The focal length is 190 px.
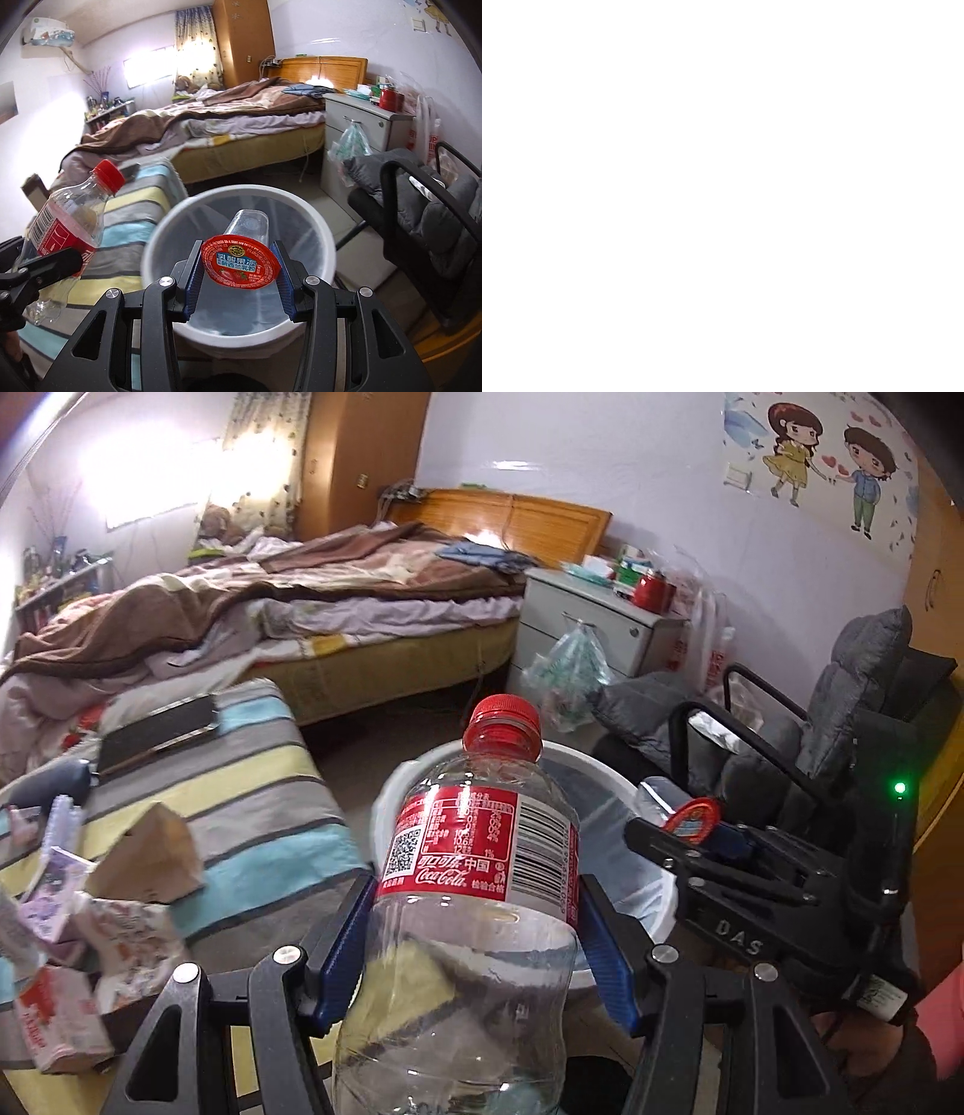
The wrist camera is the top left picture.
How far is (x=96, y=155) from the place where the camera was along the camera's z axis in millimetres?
745

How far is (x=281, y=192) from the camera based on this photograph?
279 mm

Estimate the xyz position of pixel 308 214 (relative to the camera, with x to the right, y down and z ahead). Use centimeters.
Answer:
(9.9, 2.0, 23.7)

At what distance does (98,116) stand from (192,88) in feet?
4.687

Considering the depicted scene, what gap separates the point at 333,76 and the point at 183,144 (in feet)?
3.736

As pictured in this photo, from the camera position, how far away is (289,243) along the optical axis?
0.998 ft

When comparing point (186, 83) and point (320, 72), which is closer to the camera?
point (320, 72)

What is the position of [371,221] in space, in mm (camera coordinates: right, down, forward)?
(333, 51, 365)

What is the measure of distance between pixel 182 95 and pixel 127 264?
263.0 cm

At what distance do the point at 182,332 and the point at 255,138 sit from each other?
823 mm

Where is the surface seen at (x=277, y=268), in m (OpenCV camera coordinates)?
(0.021, 0.034, 0.086)

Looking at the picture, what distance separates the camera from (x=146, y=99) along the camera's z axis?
2.335 m

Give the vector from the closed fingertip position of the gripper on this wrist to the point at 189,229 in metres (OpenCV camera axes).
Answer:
(-0.076, 0.010, 0.161)

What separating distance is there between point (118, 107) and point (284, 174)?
2.369m

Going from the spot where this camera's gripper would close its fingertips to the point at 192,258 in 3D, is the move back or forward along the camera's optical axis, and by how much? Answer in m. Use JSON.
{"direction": "back", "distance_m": 0.034}

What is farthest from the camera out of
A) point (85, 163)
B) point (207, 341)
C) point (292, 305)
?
point (85, 163)

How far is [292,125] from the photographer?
0.841m

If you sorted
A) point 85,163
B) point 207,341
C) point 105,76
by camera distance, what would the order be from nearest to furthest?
point 207,341 < point 85,163 < point 105,76

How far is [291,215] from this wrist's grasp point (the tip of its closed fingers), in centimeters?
17.0

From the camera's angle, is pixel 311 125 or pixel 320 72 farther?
pixel 320 72

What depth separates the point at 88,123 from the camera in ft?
6.128

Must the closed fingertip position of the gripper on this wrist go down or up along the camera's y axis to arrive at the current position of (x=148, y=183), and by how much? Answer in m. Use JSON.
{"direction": "up", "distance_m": 0.073}

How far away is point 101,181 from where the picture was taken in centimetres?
11.6

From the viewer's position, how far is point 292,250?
294 millimetres

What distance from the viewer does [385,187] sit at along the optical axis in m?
0.262

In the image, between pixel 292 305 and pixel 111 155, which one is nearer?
pixel 292 305

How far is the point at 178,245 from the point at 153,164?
26.5cm
